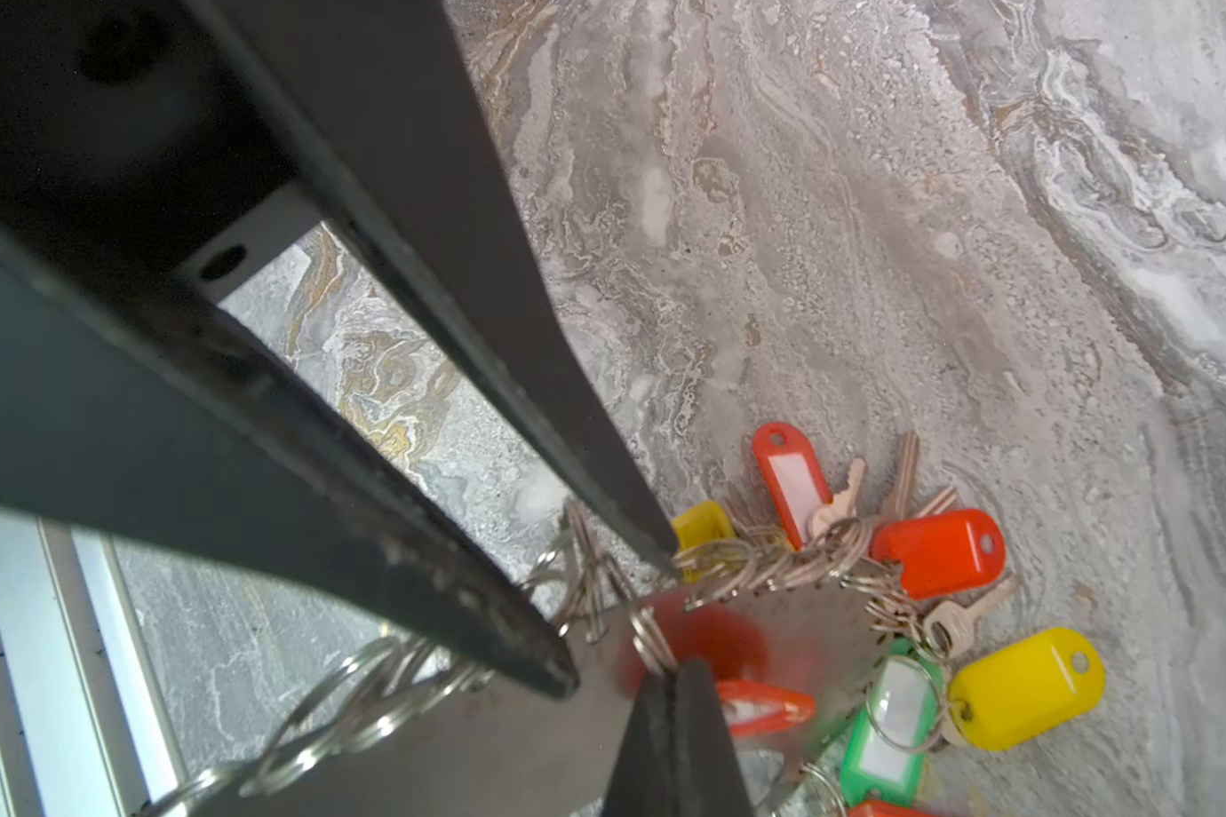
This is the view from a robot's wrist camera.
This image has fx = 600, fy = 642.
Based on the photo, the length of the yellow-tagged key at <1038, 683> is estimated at 4.4 cm.
